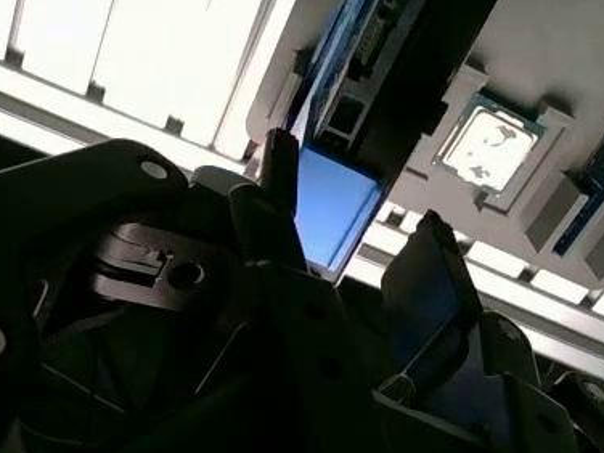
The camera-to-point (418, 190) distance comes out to 12.2 inches.
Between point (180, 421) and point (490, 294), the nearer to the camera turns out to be point (180, 421).
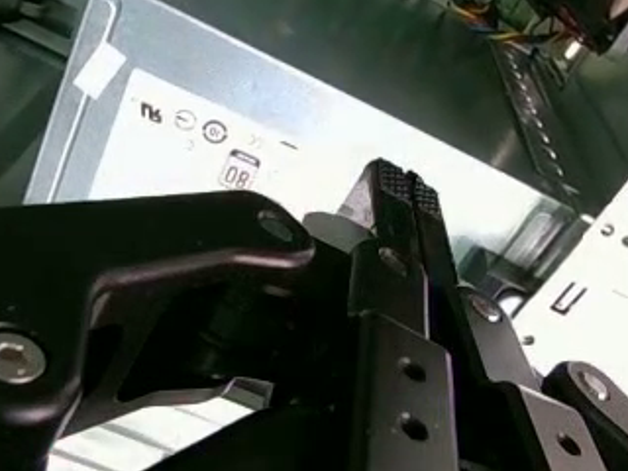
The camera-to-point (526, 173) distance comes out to 8.6 inches.
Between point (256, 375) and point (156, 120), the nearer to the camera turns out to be point (256, 375).
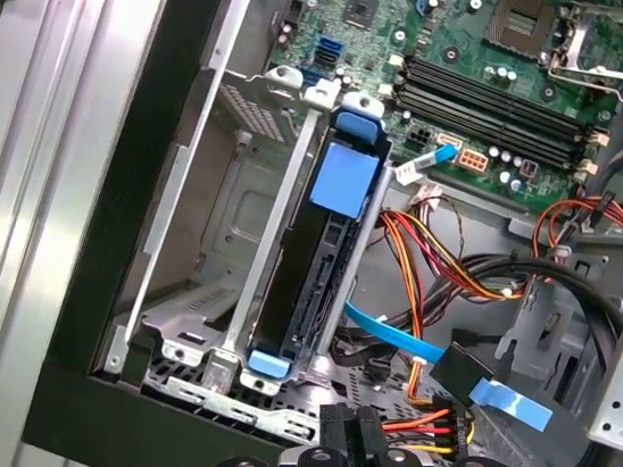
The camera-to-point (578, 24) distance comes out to 12.3 inches.
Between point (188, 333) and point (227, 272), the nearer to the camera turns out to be point (188, 333).
